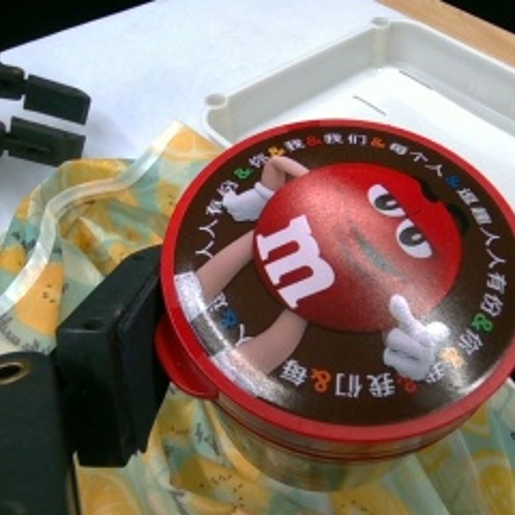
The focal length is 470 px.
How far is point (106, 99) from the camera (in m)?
0.384
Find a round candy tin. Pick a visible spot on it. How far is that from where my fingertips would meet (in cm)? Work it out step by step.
Where the fingertips would meet: pixel (332, 284), depth ≈ 11.2 cm
Round candy tin: pixel (348, 273), depth ≈ 8.2 cm
Ahead = object depth - fingertip depth = 8.2 - 11.2 = -3.0 cm
Right of the fingertips ≈ 0.1 cm
Down from the fingertips ≈ -0.4 cm
Straight-line distance = √(ahead² + right² + down²) = √((-3.0)² + 0.1² + (-0.4)²) = 3.0 cm
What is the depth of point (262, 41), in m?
0.433
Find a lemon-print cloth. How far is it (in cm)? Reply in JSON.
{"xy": [93, 217], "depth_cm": 25.6}
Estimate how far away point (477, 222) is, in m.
0.089
